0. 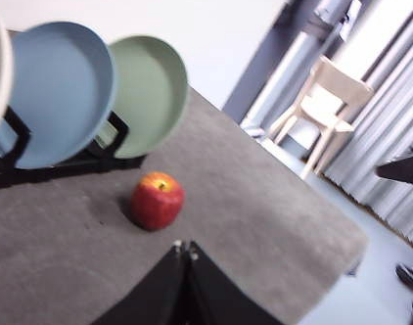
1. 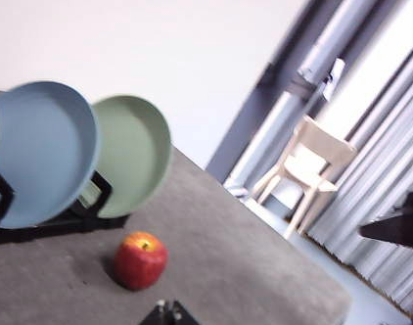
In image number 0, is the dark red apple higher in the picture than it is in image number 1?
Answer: yes
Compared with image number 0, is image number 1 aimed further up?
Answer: yes
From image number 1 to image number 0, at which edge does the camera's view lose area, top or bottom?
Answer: top
